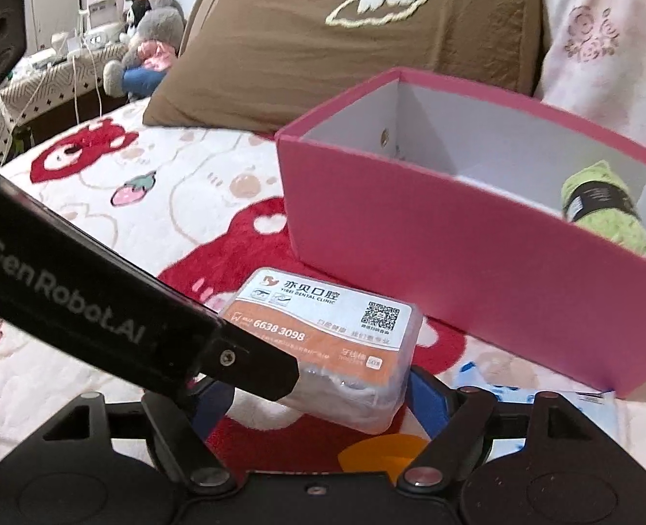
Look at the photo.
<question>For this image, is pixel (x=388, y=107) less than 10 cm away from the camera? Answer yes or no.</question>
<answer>no</answer>
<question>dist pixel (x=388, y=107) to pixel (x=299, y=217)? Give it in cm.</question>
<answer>It's about 17.6 cm.</answer>
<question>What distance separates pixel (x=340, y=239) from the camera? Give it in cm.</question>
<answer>Roughly 24.2 cm from the viewpoint.</answer>
